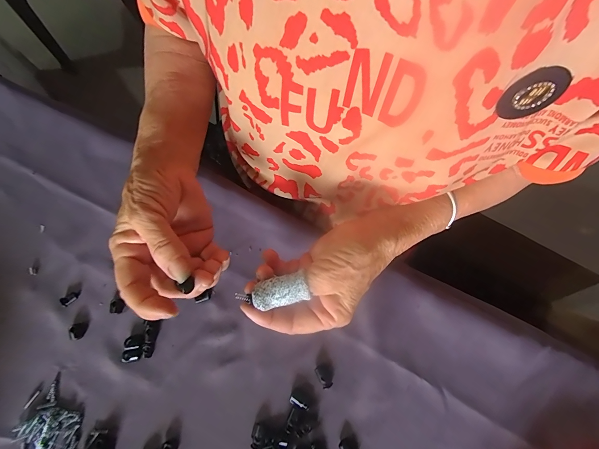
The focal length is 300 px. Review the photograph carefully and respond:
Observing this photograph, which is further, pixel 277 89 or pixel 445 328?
pixel 445 328

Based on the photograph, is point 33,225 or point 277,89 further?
point 33,225

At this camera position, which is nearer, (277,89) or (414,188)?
(277,89)

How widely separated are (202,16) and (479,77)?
0.184 metres

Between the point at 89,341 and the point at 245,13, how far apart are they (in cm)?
31.5

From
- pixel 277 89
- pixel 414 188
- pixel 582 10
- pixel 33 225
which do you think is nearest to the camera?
pixel 582 10

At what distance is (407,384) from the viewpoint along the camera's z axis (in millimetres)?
292

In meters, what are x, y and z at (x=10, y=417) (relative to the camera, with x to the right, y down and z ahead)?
(-0.261, 0.175, 0.271)

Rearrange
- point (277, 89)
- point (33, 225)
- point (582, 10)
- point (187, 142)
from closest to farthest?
1. point (582, 10)
2. point (277, 89)
3. point (187, 142)
4. point (33, 225)

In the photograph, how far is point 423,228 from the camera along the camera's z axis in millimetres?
252

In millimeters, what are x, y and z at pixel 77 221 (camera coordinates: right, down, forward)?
(-243, -4, 328)

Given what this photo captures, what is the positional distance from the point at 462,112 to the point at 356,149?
0.075 meters

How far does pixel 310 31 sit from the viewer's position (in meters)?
0.172

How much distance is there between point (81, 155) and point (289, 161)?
25.1 cm

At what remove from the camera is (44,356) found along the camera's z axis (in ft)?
0.934

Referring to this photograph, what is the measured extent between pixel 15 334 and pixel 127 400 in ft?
0.418

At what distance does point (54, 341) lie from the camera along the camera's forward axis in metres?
0.289

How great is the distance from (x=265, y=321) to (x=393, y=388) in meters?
0.155

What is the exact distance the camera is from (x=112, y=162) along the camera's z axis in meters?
0.345

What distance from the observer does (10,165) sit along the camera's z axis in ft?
1.093

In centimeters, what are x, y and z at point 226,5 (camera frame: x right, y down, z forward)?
(-4.6, -13.7, 18.7)

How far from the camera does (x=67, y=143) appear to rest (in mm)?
349

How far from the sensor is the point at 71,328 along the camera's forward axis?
29.0cm
